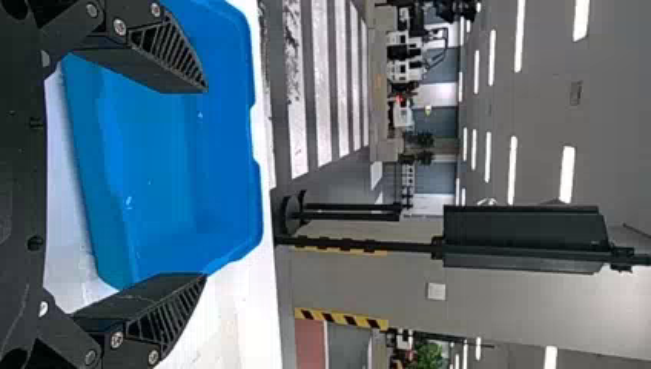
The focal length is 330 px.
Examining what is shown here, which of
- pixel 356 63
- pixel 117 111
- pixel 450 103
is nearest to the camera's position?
pixel 117 111

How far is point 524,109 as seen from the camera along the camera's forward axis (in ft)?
17.731

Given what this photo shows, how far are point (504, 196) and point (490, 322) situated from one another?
14.902ft

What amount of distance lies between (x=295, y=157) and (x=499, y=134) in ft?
18.171

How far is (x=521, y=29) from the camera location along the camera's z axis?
221.98 inches

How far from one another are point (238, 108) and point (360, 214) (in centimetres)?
218.7

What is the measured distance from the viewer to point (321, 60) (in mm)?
3498

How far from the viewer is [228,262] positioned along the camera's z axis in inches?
16.44

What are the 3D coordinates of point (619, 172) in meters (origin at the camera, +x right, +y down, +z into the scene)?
(2.549, -0.090, 2.858)

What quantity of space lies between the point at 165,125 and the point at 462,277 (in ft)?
8.026

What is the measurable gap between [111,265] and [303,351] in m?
3.189

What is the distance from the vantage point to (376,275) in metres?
2.582

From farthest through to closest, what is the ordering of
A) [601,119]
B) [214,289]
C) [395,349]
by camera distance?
[395,349] → [601,119] → [214,289]

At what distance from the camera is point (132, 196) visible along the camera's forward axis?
36.2 cm

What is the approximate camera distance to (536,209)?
1.635 metres

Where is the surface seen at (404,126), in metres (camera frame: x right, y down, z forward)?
(2.329, -1.673, 9.849)

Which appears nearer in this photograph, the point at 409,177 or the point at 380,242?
the point at 380,242

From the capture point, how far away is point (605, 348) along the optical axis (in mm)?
2215

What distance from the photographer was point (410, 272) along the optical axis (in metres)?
2.505

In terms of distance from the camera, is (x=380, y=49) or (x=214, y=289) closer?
(x=214, y=289)

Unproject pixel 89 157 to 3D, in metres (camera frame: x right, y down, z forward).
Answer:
(-0.195, -0.021, 0.272)

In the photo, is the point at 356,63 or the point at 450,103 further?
the point at 450,103

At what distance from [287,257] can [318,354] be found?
1507 mm
